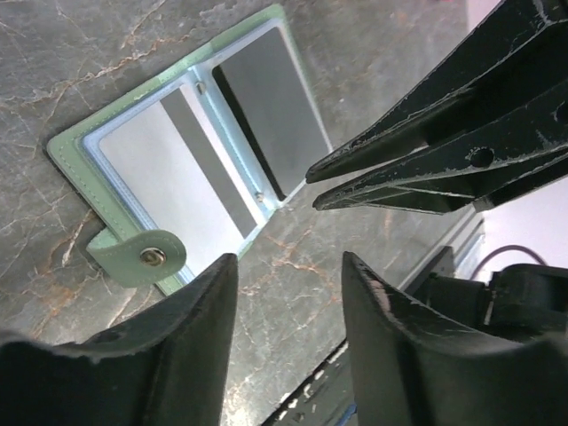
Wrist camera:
### Work out how far point (503,114) is from the camera's viewpoint. Reply in plain English.
Depth: 6.1 inches.

### Point (9,143) vs point (366,351): how much deeper into the scene is the first? Reply in plain English.
by 2.1 inches

### How distant is point (503,114) from point (141,146)? Reply in plain English.
About 6.0 inches apart.

### Using depth, how far is point (204,297) from point (9,143)? Reply in plain English.
Somewhere around 3.9 inches.

### In this image, which is closer: point (204,297) or point (331,350)? Reply in plain English.
Point (204,297) is closer to the camera.

